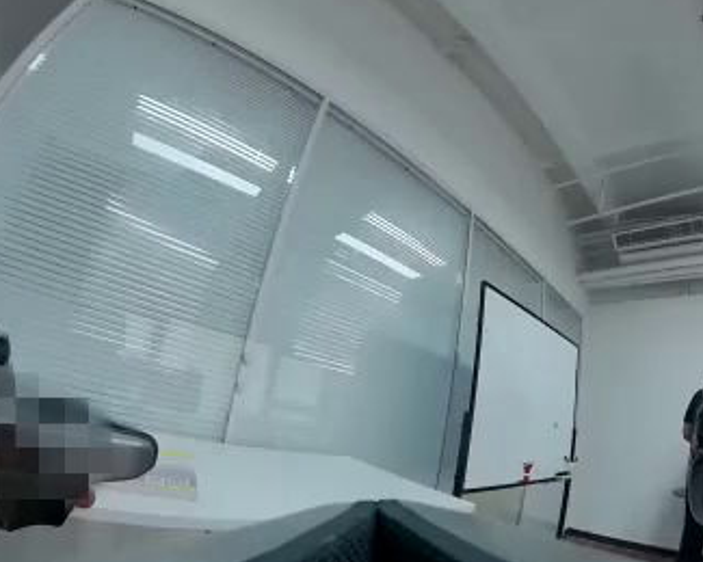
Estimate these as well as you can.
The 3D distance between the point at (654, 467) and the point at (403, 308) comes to 280cm.
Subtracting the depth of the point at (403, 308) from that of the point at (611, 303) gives 136cm.
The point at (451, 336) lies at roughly 164cm from the camera.
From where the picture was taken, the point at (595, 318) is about 292cm away.
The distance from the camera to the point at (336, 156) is 145cm.
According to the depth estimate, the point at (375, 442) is 125cm from the camera.
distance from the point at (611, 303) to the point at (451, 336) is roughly 250cm
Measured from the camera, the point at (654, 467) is 186cm away.
